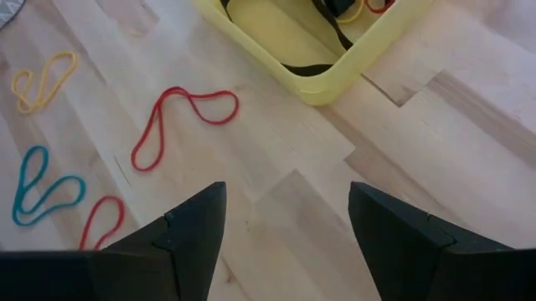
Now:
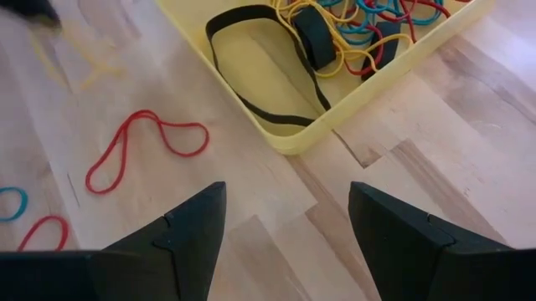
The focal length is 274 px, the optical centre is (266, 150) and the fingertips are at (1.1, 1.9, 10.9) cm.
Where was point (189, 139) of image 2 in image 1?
[220, 107]
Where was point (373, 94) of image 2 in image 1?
[400, 30]
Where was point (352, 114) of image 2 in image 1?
[379, 54]
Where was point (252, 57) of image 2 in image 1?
[269, 16]
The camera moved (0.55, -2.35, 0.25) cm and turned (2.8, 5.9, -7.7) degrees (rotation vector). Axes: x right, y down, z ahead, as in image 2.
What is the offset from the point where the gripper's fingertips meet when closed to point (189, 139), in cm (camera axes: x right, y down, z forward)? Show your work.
Match in image 1: (220, 107)
Lens distortion: small
Corrected for the turn = (220, 107) rotated by (-2.8, -5.9, 7.7) degrees = (196, 112)
Shift in y = 112 − 139 = -27 px
Pixels from centre = 112 − 150 = -38 px
Depth = (focal length × move down − pixels from centre × move ahead) ÷ shift = (274 × (-2.35) − (-38) × 0.25) ÷ (-27) = (-643.9 − (-9.5)) ÷ (-27) = -634.4 ÷ (-27) = 23.5 cm
Right of the camera = (x − centre x) × depth ÷ focal length = (189 − 266) × 23.5 ÷ 274 = -6.6 cm
Down from the camera = (y − centre y) × depth ÷ focal length = (139 − 150) × 23.5 ÷ 274 = -0.9 cm
Offset = (right, down, depth) − fingertips = (-6.6, -0.9, 23.5) − (1.1, 1.9, 10.9) = (-7.7, -2.8, 12.6) cm
Between the fingers? no
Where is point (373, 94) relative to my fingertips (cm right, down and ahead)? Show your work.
Match in image 1: (400, 30)
Lens distortion: small
Corrected for the turn = (400, 30) rotated by (-2.8, -5.9, 7.7) degrees = (377, 66)
Shift in y = 66 − 94 = -28 px
Pixels from centre = 66 − 150 = -84 px
Depth = (focal length × move down − pixels from centre × move ahead) ÷ shift = (274 × (-2.35) − (-84) × 0.25) ÷ (-28) = (-643.9 − (-21)) ÷ (-28) = -622.9 ÷ (-28) = 22.2 cm
Right of the camera = (x − centre x) × depth ÷ focal length = (373 − 266) × 22.2 ÷ 274 = 8.7 cm
Down from the camera = (y − centre y) × depth ÷ focal length = (94 − 150) × 22.2 ÷ 274 = -4.5 cm
Offset = (right, down, depth) − fingertips = (8.7, -4.5, 22.2) − (1.1, 1.9, 10.9) = (7.6, -6.4, 11.3) cm
Between the fingers? no
